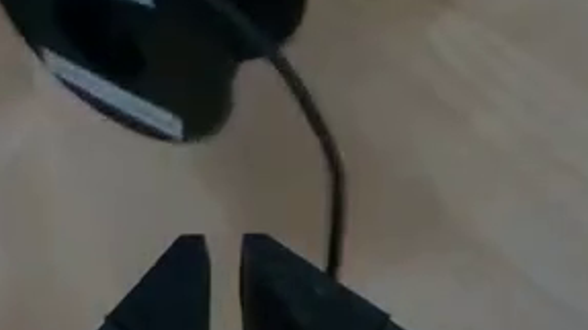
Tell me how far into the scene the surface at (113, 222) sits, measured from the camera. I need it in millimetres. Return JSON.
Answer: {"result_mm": 223}
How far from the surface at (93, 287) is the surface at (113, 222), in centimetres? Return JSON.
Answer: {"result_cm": 2.3}
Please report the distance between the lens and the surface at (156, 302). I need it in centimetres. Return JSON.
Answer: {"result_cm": 7.7}
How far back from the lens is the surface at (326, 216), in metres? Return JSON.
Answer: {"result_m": 0.180}
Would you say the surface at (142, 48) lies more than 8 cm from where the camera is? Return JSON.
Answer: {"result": true}
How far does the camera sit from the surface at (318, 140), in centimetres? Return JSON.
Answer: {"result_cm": 19.2}
